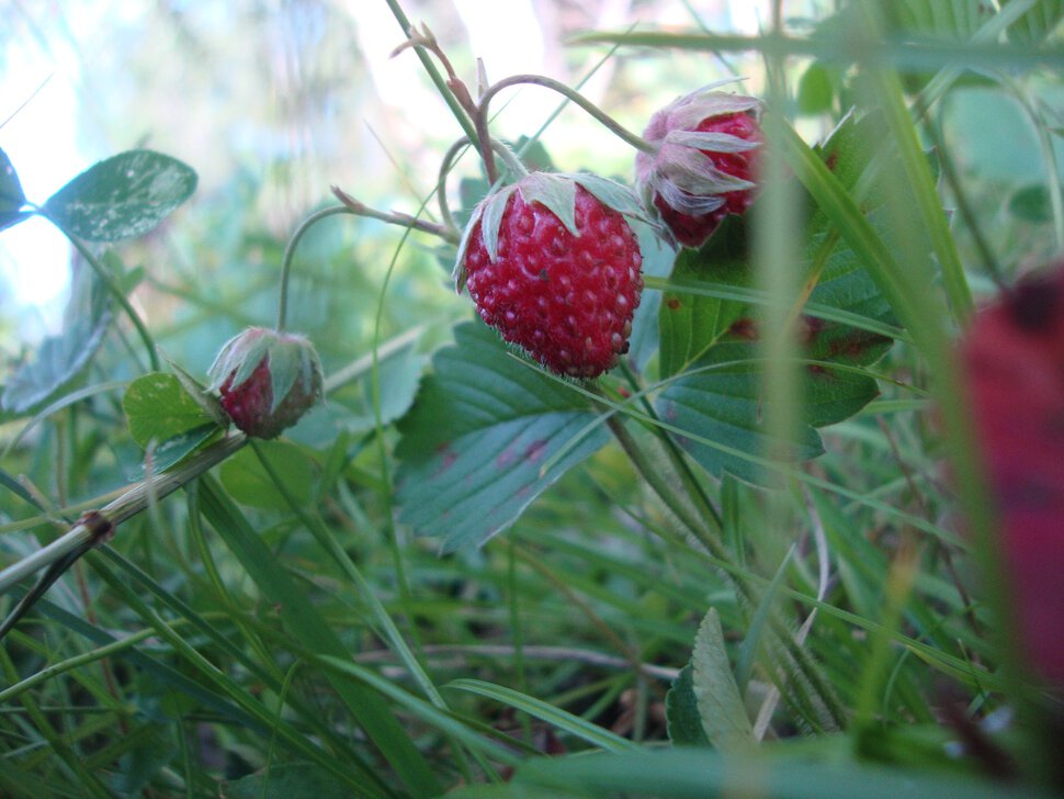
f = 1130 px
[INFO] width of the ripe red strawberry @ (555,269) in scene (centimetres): 1.4
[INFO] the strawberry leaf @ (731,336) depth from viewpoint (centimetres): 10.3
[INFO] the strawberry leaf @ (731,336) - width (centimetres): 2.0
